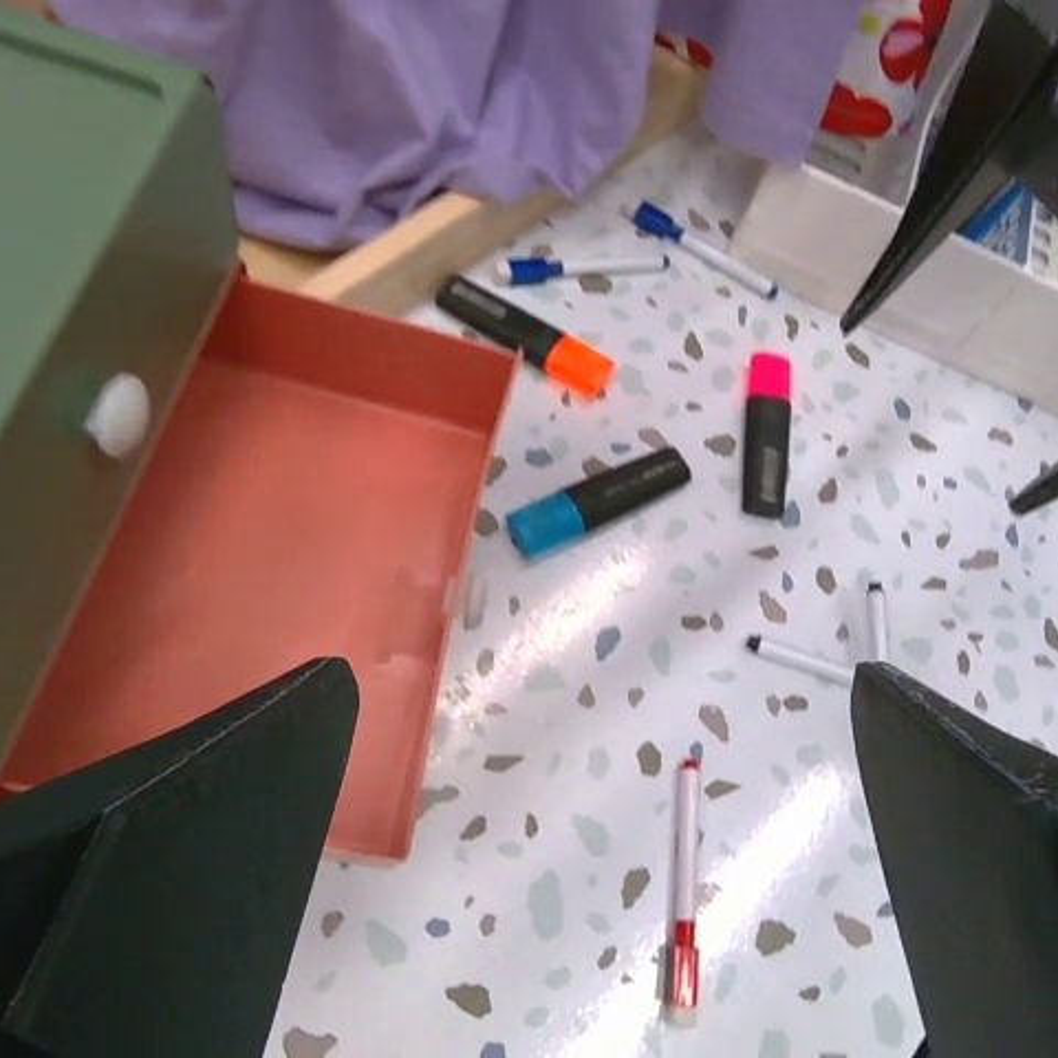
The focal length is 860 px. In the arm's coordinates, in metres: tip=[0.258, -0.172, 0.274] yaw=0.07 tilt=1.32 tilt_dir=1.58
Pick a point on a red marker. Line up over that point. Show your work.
Red marker: at (682, 1001)
Spot straight below the gripper: (483, 855)
Error right in the image: about 0.086 m
Error up in the image: about -0.058 m
Image right, in the arm's axes = (cos(yaw), sin(yaw)) = (cos(0.07), sin(0.07)) = (0.998, 0.070)
Image up, in the arm's axes = (-sin(yaw), cos(yaw)) = (-0.070, 0.998)
Move = error right * image right + error up * image up = 0.086 * (0.998, 0.070) + (-0.058) * (-0.070, 0.998) = (0.090, -0.052) m
New position = tip + move = (0.258, -0.172) + (0.090, -0.052) = (0.348, -0.224) m
Distance to move = sqrt(0.090^2 + (-0.052)^2) = 0.104 m
Lined up to begin with (within 0.02 m)? 0.104 >= 0.02, so no
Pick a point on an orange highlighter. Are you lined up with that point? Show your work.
Orange highlighter: at (558, 353)
Spot straight below the gripper: (483, 855)
Error right in the image: about 0.019 m
Error up in the image: about 0.261 m
Image right, in the arm's axes = (cos(yaw), sin(yaw)) = (cos(0.07), sin(0.07)) = (0.998, 0.070)
Image up, in the arm's axes = (-sin(yaw), cos(yaw)) = (-0.070, 0.998)
Move = error right * image right + error up * image up = 0.019 * (0.998, 0.070) + 0.261 * (-0.070, 0.998) = (0.001, 0.262) m
New position = tip + move = (0.258, -0.172) + (0.001, 0.262) = (0.259, 0.090) m
Distance to move = sqrt(0.001^2 + 0.262^2) = 0.262 m
Lined up (within 0.02 m)? 0.262 >= 0.02, so no
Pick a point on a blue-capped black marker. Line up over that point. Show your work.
Blue-capped black marker: at (574, 512)
Spot straight below the gripper: (483, 855)
Error right in the image: about 0.031 m
Error up in the image: about 0.163 m
Image right, in the arm's axes = (cos(yaw), sin(yaw)) = (cos(0.07), sin(0.07)) = (0.998, 0.070)
Image up, in the arm's axes = (-sin(yaw), cos(yaw)) = (-0.070, 0.998)
Move = error right * image right + error up * image up = 0.031 * (0.998, 0.070) + 0.163 * (-0.070, 0.998) = (0.020, 0.165) m
New position = tip + move = (0.258, -0.172) + (0.020, 0.165) = (0.278, -0.007) m
Distance to move = sqrt(0.020^2 + 0.165^2) = 0.166 m
Lined up to begin with (within 0.02 m)? 0.166 >= 0.02, so no
